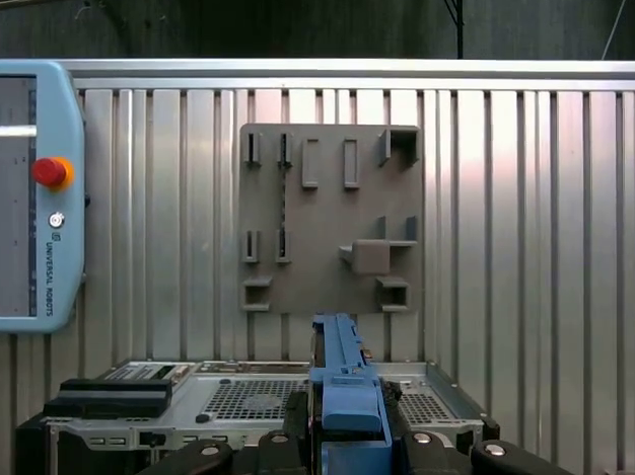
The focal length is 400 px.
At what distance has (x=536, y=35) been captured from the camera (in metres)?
1.31

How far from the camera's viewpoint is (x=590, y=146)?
0.47 meters

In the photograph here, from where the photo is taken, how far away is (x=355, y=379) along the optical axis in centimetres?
14.7

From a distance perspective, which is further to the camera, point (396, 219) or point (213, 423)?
point (396, 219)

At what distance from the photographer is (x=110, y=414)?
30.9 centimetres

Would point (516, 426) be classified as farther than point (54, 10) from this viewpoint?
No

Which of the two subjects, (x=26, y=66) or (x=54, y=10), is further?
(x=54, y=10)

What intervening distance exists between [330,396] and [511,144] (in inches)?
17.35

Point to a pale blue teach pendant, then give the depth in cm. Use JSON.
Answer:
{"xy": [32, 198], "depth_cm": 42.7}

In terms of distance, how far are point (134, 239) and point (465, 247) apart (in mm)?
385

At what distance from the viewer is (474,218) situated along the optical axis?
0.47 m

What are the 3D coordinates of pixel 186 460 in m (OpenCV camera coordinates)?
(-0.033, 0.056, 0.098)

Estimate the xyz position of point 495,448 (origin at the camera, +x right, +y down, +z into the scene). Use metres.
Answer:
(0.048, 0.057, 0.106)

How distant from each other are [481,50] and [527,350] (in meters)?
1.15

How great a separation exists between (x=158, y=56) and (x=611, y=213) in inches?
51.51

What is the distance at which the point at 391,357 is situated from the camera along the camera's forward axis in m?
0.46

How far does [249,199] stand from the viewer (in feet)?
1.50

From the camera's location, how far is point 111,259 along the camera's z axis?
46.1 centimetres
